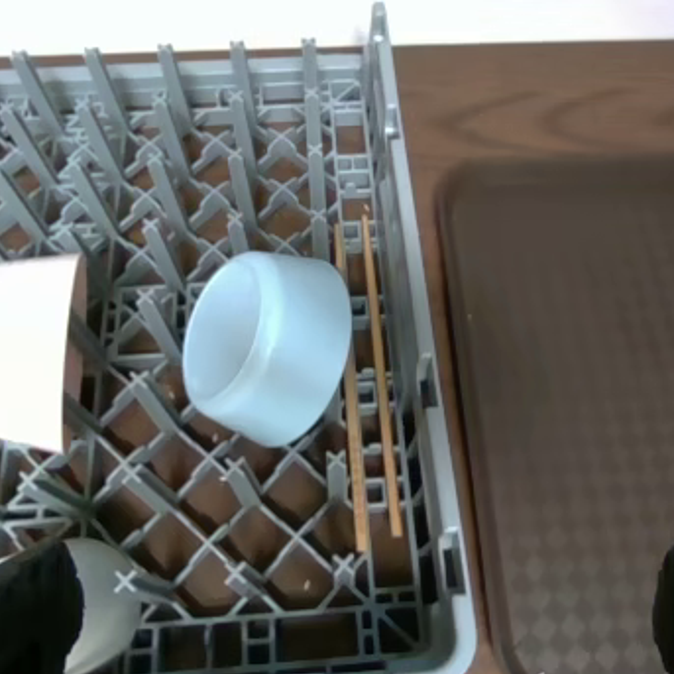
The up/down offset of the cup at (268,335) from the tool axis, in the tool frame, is 6 centimeters down.
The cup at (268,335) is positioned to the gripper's left.
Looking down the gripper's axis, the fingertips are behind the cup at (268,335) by 23 centimeters.
